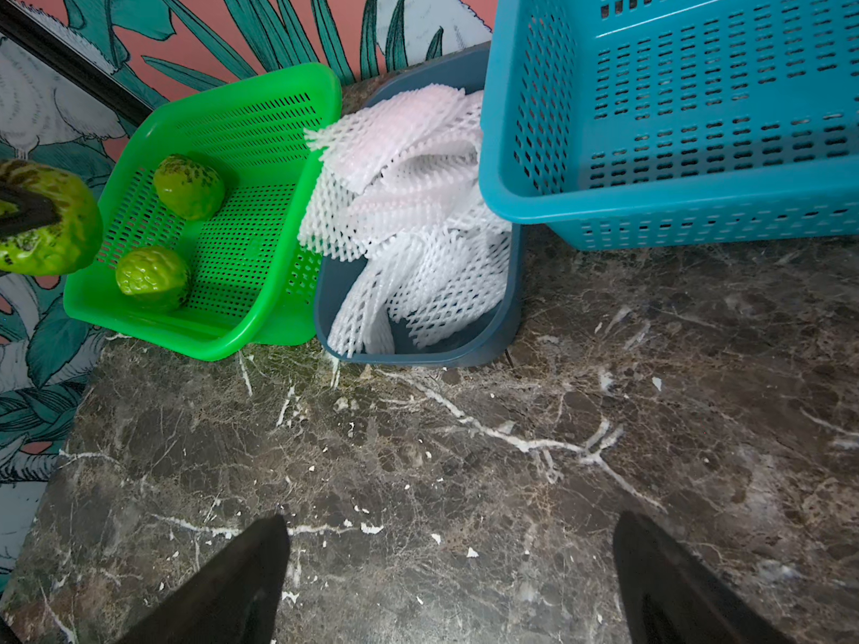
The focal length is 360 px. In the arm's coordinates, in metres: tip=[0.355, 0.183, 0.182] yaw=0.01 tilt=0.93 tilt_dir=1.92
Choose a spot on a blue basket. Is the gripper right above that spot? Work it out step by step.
Blue basket: pixel (640, 97)
Where the gripper would land: (552, 510)
Error right in the image: about 0.103 m
Error up in the image: about 0.283 m
Image right, in the arm's axes = (cos(yaw), sin(yaw)) = (cos(0.01), sin(0.01)) = (1.000, 0.010)
Image up, in the arm's axes = (-sin(yaw), cos(yaw)) = (-0.010, 1.000)
Move = error right * image right + error up * image up = 0.103 * (1.000, 0.010) + 0.283 * (-0.010, 1.000) = (0.100, 0.284) m
New position = tip + move = (0.355, 0.183) + (0.100, 0.284) = (0.455, 0.467) m
Distance to move = sqrt(0.100^2 + 0.284^2) = 0.301 m
Lined up (within 0.02 m)? 0.301 >= 0.02, so no
